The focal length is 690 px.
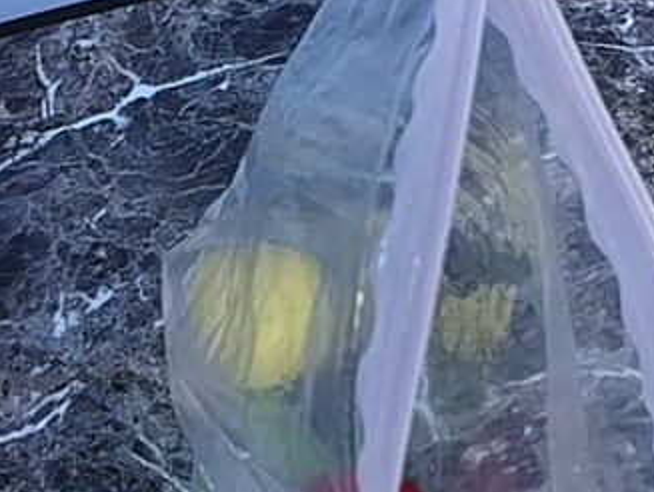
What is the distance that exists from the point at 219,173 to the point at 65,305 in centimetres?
12.7

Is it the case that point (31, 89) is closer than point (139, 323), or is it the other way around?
point (139, 323)

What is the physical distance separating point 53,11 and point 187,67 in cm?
14.3

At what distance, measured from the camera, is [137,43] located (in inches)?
18.55

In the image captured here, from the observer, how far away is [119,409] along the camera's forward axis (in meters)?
0.37

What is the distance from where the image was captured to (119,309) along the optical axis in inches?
15.50

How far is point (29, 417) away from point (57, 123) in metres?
0.20

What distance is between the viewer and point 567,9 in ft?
1.64

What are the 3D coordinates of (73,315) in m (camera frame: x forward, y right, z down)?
(0.391, -0.152, 0.042)

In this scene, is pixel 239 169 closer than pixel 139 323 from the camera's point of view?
No

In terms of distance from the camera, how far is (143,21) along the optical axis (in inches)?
18.87

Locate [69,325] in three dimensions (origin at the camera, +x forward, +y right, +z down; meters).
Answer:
(0.388, -0.153, 0.048)

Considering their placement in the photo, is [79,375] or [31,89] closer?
[79,375]

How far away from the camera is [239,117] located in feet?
1.47

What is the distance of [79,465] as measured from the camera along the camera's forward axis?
1.170 feet

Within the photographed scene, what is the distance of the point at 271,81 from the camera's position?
46.0cm

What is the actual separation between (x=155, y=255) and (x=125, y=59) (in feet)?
0.51

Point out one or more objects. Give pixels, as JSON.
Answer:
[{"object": "strip", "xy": [431, 265]}]
